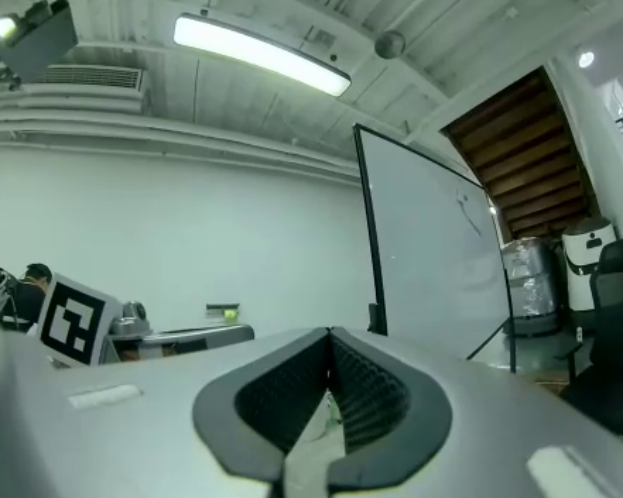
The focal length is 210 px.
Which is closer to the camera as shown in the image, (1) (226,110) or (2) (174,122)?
(2) (174,122)

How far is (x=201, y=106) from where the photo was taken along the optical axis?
170.9 centimetres

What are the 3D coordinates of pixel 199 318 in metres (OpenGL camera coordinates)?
(-0.995, -0.629, -1.797)

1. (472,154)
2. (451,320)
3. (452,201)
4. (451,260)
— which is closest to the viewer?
(451,320)

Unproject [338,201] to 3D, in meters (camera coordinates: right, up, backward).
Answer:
(0.355, 0.639, -2.769)

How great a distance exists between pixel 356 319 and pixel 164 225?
2300mm

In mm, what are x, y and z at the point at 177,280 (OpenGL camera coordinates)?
(-1203, -297, -1781)

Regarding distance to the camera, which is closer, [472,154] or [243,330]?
[243,330]

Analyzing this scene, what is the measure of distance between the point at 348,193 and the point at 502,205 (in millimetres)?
2183

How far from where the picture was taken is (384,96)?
5.501ft

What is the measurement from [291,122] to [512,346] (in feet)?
8.83

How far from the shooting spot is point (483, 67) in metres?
1.06

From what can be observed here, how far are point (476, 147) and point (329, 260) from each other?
7.300 feet

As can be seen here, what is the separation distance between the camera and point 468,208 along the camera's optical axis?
921 mm

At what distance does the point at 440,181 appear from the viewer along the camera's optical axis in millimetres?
821

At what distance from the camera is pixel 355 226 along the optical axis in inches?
110.17

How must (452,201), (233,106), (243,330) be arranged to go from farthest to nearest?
(233,106), (452,201), (243,330)

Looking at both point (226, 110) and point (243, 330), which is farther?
point (226, 110)

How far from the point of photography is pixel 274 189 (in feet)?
7.82

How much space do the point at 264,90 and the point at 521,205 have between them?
3406mm

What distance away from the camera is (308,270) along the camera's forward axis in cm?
236.7

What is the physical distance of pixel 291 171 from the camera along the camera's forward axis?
7.829 ft

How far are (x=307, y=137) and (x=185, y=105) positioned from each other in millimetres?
1321
